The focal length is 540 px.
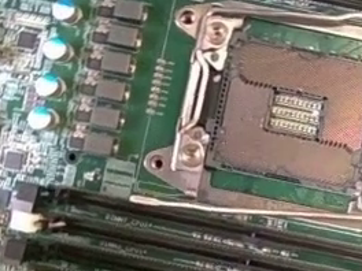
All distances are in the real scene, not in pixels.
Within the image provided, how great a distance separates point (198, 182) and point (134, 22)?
0.065 metres

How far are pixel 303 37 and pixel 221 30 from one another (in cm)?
3.2

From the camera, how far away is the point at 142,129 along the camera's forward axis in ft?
0.678

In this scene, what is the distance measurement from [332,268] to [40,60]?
0.445 feet

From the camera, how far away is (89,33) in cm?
21.2

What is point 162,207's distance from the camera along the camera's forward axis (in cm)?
20.1

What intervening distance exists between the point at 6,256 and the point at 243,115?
0.097m

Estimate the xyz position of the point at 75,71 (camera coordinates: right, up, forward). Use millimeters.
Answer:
(-40, 24, 211)

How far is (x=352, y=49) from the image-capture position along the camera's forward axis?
0.201 m

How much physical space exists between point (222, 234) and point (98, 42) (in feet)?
0.284

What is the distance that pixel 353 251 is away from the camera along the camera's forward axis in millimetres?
192

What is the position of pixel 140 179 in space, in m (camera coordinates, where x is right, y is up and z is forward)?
(-0.015, -0.017, 0.205)

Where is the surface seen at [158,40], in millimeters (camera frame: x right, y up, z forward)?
(-8, 36, 209)

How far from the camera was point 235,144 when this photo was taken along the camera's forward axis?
20.1 cm

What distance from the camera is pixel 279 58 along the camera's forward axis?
0.203 meters

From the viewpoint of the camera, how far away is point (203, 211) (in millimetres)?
200

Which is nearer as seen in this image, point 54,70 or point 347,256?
point 347,256

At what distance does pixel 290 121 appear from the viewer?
0.202 meters

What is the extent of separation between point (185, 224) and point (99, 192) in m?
0.035
